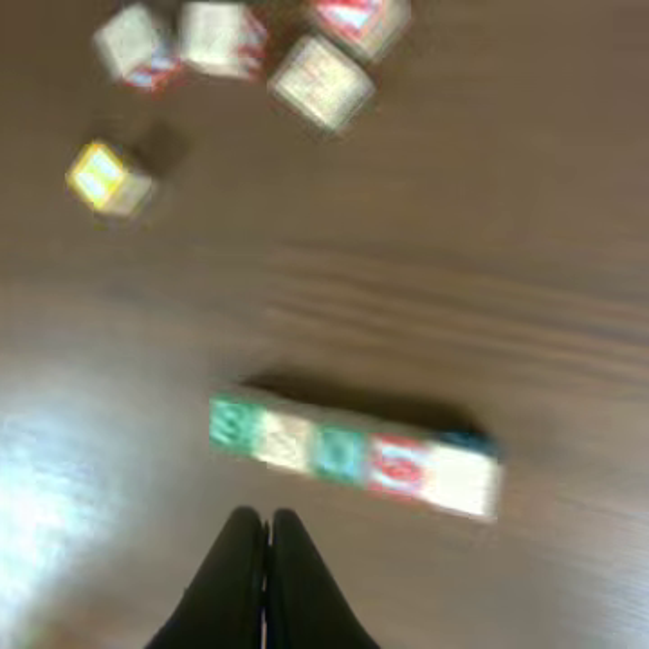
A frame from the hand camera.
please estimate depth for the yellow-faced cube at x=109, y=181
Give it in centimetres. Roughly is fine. Around 34 centimetres
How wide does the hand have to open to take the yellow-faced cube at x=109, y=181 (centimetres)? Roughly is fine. Around 5 centimetres
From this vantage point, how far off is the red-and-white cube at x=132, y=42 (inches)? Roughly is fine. Around 13 inches
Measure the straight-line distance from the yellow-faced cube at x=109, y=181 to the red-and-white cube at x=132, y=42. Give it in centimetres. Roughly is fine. Around 8 centimetres
